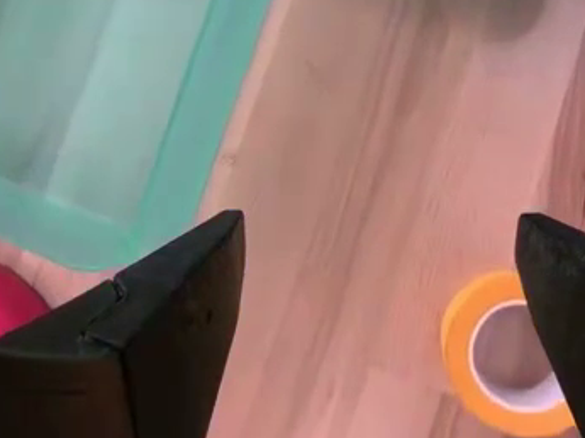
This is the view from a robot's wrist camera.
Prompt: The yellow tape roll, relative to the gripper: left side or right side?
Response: right

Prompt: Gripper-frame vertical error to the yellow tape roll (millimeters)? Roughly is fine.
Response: 108 down

